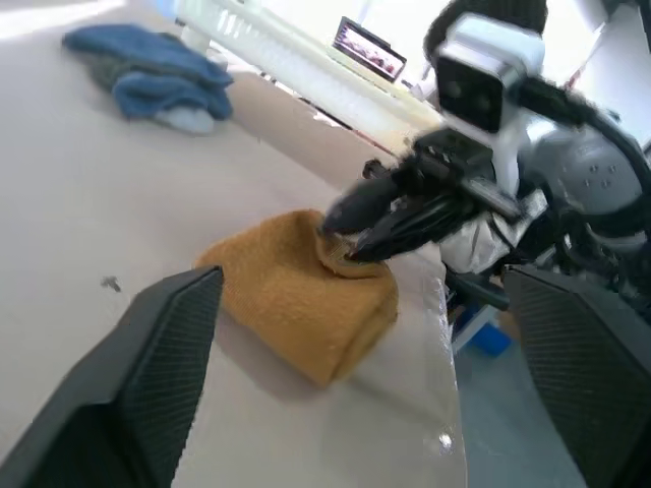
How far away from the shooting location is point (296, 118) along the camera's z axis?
0.547 metres

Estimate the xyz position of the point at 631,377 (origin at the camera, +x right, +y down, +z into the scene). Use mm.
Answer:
(47, 20, 61)

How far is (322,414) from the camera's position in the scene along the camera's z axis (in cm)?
17.5

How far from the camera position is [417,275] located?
341 mm

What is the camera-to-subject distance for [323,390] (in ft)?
0.606

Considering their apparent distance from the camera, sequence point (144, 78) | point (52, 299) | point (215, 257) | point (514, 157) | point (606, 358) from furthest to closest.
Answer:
point (144, 78), point (514, 157), point (215, 257), point (52, 299), point (606, 358)

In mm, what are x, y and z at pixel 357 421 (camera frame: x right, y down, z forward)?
(14, 79, 181)

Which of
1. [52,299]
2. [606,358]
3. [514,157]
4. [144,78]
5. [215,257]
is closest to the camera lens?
[606,358]

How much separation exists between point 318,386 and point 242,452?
5.0 centimetres

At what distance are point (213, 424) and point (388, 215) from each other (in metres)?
0.138

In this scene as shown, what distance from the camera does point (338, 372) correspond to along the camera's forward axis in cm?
18.6

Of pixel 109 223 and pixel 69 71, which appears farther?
pixel 69 71

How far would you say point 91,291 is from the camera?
16.8 centimetres

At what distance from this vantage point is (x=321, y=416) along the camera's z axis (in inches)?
6.86

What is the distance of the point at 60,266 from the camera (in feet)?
0.557

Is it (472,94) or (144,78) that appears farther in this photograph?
(144,78)

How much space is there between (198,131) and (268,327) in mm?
237

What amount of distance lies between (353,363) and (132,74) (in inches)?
10.83

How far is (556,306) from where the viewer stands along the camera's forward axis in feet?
0.261

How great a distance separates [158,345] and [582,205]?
0.935 ft

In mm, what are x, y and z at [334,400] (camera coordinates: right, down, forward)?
(4, 70, 184)

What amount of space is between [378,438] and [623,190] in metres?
0.212

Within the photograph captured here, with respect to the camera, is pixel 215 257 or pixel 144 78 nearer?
pixel 215 257
